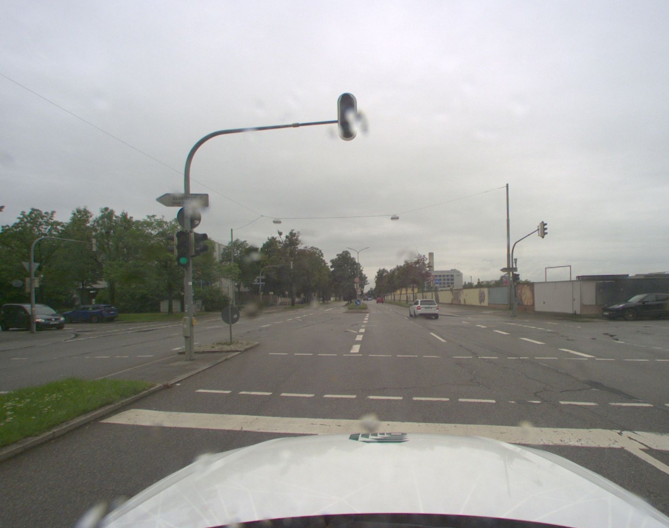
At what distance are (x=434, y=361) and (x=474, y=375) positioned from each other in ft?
6.05

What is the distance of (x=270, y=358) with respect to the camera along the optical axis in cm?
910

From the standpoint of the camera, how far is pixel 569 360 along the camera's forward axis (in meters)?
7.62

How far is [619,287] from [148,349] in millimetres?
27873

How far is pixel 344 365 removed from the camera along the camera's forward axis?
792cm

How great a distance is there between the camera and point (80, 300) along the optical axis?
55653 mm

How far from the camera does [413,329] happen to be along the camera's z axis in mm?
16480

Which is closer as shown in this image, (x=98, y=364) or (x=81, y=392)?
(x=81, y=392)

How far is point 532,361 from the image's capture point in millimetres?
7792

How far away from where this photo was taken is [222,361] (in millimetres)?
8660

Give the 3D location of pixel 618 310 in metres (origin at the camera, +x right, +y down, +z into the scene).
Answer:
(17.46, 2.71, 19.76)

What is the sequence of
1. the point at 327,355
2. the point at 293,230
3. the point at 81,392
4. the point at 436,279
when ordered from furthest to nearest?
the point at 293,230, the point at 436,279, the point at 327,355, the point at 81,392

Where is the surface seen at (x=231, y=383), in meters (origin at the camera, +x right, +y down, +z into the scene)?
(-1.83, 2.13, 6.45)

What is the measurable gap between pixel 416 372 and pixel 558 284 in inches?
871

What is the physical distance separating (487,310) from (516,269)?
8.28m

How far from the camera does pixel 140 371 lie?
8.02 metres

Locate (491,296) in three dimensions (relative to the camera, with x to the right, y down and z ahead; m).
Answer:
(16.59, 3.27, 35.41)

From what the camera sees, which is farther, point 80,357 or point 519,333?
point 519,333

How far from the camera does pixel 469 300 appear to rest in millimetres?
43142

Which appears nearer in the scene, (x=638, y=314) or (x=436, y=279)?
(x=638, y=314)

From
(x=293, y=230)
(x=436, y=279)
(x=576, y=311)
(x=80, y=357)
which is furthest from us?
(x=293, y=230)

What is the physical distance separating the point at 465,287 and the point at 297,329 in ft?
109

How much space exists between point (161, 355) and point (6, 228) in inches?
1515
